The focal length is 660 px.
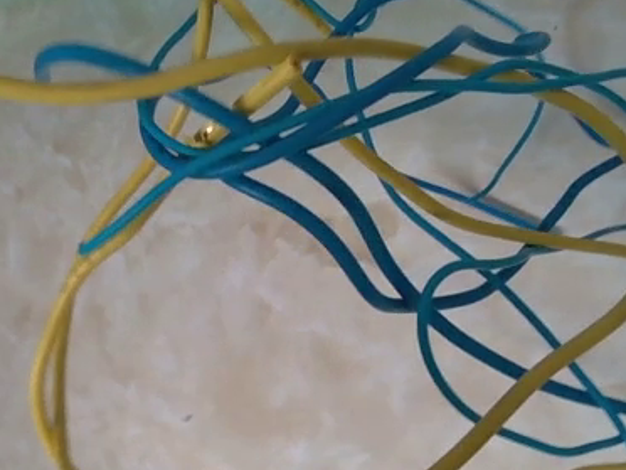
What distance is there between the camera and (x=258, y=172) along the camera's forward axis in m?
0.313

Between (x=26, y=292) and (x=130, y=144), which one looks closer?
(x=130, y=144)

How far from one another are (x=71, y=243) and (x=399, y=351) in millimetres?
229

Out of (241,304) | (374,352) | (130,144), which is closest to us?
(374,352)

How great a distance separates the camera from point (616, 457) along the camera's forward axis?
0.685 feet

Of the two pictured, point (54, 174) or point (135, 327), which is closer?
point (135, 327)

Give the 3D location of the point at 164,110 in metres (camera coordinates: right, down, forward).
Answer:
(-0.080, -0.066, 0.360)

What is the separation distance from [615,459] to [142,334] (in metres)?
0.233

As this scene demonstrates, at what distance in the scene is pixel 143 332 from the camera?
1.135ft

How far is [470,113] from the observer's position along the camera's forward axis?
0.255 metres

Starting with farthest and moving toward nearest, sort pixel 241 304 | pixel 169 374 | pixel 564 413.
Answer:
pixel 169 374 → pixel 241 304 → pixel 564 413

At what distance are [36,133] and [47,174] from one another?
3.3 centimetres

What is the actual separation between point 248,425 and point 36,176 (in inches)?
9.32

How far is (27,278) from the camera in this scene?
0.419 m

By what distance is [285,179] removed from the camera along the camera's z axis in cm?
30.3

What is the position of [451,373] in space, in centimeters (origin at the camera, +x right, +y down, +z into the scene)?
(5.1, 5.1, 24.4)

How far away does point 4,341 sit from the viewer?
16.84 inches

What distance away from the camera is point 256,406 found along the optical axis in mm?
295

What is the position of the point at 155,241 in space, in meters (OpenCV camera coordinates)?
(-0.084, 0.004, 0.349)

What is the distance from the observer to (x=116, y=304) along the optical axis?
362mm

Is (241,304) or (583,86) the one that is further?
(241,304)

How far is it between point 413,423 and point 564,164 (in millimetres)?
107

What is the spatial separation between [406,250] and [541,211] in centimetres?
5.2
